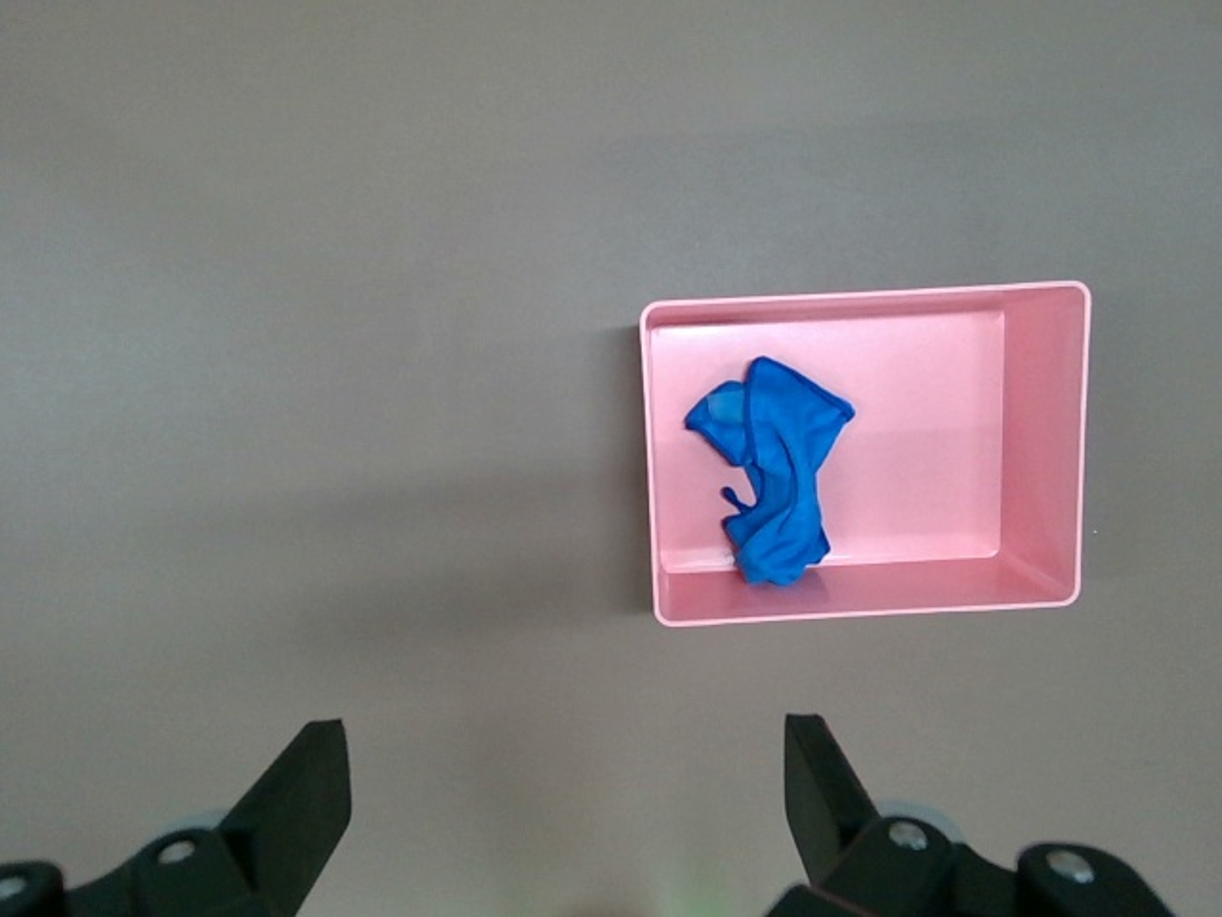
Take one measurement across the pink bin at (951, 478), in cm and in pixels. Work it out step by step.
Real span ≈ 33.3 cm
Edges: (650, 464), (1083, 443)
Apparent span = √((1083 - 650)² + (464 - 443)²) = 434 px
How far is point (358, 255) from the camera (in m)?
0.62
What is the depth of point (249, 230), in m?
0.62
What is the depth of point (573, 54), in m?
0.59
